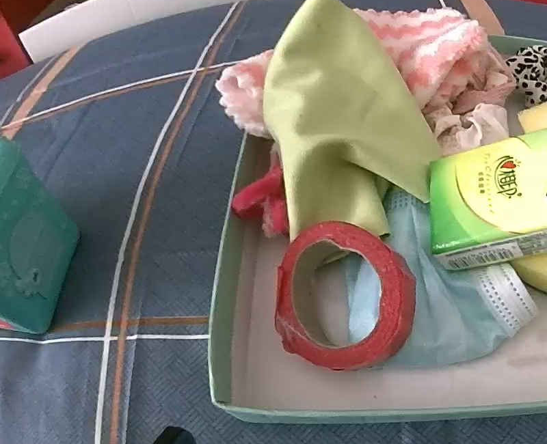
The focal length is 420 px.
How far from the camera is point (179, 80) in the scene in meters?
0.320

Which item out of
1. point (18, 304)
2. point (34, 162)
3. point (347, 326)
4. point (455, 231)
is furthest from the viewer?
point (34, 162)

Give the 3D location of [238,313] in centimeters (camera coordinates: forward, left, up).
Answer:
(17.4, 1.5, -3.8)

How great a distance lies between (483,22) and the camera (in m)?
0.308

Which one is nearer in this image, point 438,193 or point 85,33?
point 438,193

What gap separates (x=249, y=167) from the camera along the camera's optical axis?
202 mm

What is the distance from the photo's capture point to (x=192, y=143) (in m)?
0.264

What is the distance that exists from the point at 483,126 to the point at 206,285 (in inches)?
6.08

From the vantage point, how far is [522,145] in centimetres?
13.9

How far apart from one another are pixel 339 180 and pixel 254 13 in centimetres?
28.3

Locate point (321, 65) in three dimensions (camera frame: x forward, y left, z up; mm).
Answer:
(183, -19, 72)

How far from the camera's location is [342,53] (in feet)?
0.609

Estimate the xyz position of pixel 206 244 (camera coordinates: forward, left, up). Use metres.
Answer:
(0.212, 0.034, -0.011)

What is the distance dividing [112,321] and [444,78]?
201 mm

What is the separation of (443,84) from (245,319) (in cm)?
15.0

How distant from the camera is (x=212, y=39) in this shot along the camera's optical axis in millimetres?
354

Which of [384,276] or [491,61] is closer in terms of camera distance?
[384,276]

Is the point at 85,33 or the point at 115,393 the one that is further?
the point at 85,33

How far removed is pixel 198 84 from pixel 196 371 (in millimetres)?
219

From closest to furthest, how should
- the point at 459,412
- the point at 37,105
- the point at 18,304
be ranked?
the point at 459,412
the point at 18,304
the point at 37,105

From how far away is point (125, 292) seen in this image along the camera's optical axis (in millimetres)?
207

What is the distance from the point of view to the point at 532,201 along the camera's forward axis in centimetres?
12.5

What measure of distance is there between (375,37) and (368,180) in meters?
0.076
